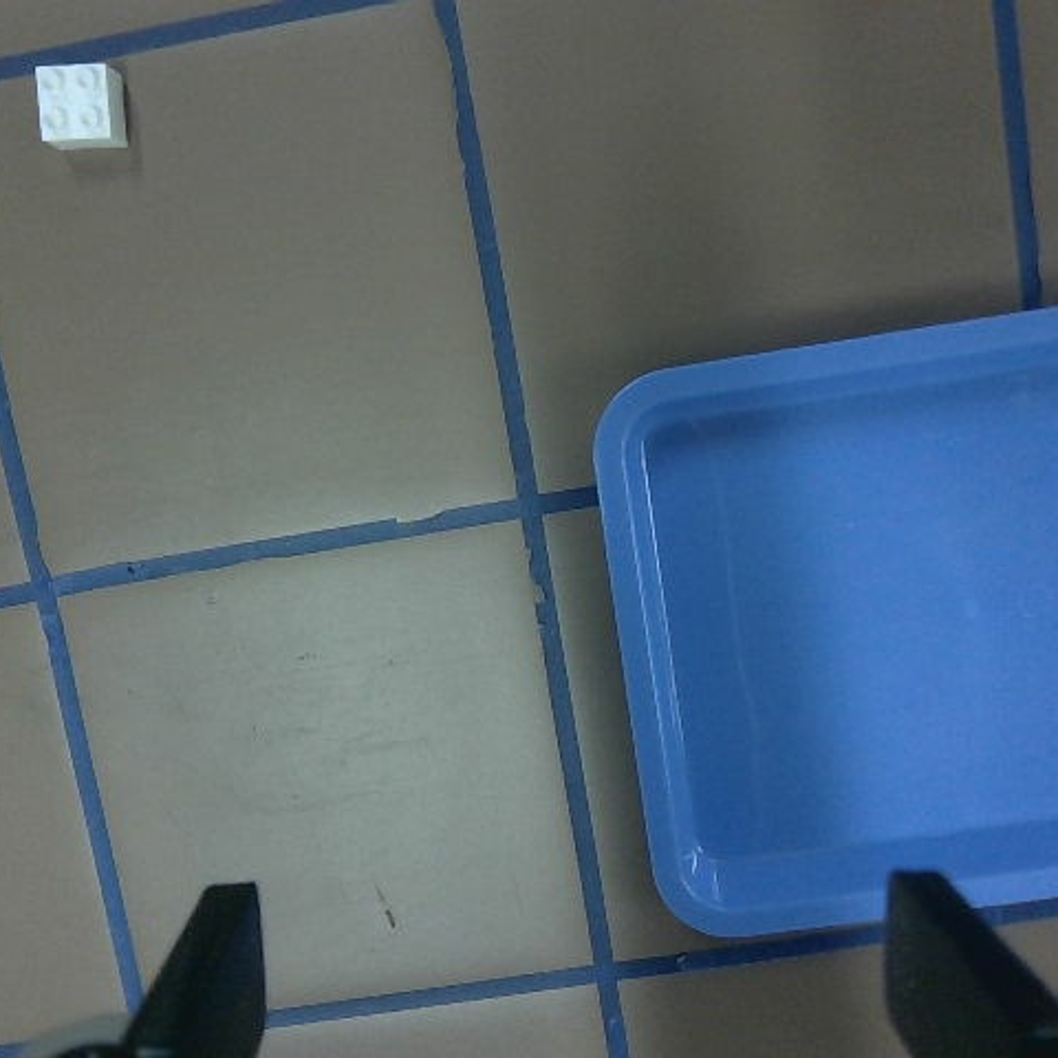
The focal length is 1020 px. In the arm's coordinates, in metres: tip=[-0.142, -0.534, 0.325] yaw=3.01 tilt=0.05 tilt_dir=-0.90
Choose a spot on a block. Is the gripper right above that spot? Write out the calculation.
Block: pixel (80, 98)
Going straight down, the gripper lands at: (540, 595)
Gap right in the picture ≈ -0.200 m
Gap up in the picture ≈ 0.230 m
Picture right, in the arm's axes = (cos(yaw), sin(yaw)) = (cos(3.01), sin(3.01)) = (-0.991, 0.131)
Picture up, in the arm's axes = (-sin(yaw), cos(yaw)) = (-0.131, -0.991)
Move = gap right × picture right + gap up × picture up = -0.200 × (-0.991, 0.131) + 0.230 × (-0.131, -0.991) = (0.168, -0.254) m
Target = tip + move = (-0.142, -0.534) + (0.168, -0.254) = (0.026, -0.788) m
Distance to move = √(0.168² + (-0.254)²) = 0.305 m
Lined up (within 0.02 m)? 0.305 ≥ 0.02, so no
